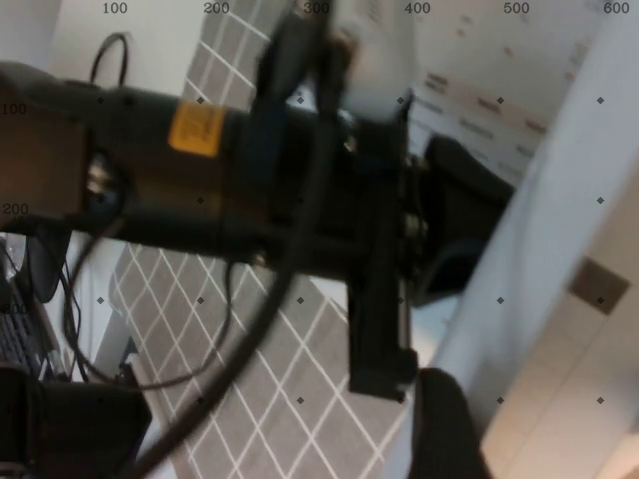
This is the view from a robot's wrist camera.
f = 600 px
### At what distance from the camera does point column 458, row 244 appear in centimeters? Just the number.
22.7

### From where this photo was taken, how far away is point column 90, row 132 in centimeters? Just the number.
20.1

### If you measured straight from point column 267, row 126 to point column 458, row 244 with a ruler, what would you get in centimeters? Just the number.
8.4

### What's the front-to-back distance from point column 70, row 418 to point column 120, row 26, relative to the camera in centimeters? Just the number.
29.6

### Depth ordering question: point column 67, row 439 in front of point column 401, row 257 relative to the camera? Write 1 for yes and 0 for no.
0

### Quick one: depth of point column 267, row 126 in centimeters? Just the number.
20.5

